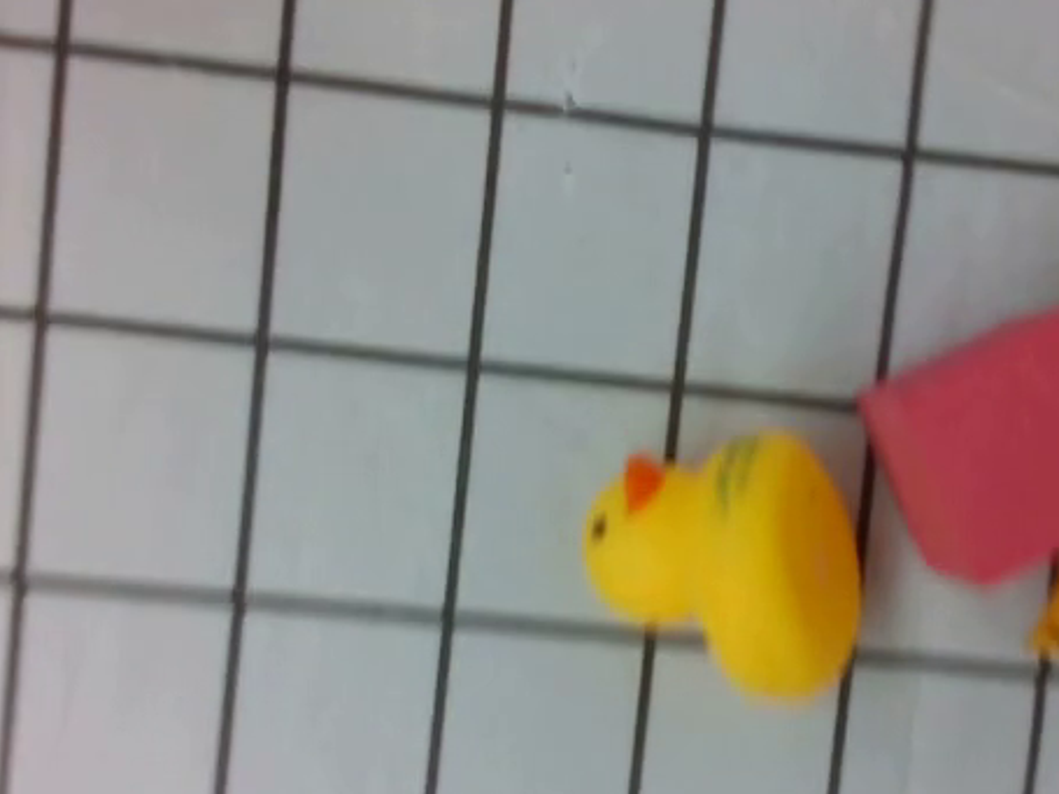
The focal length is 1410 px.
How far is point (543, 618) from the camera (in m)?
0.274
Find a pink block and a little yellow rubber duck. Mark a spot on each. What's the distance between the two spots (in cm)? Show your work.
Pink block: at (1008, 450), depth ≈ 24.6 cm
Little yellow rubber duck: at (738, 543), depth ≈ 23.6 cm
Gap across the image ≈ 5.0 cm
Depth gap = 24.6 - 23.6 = 1.0 cm
Total distance = √(gap across the image² + depth gap²) = √(5.0² + 1.0²) = 5.1 cm
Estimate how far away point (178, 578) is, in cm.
26.7
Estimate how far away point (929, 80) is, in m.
0.272
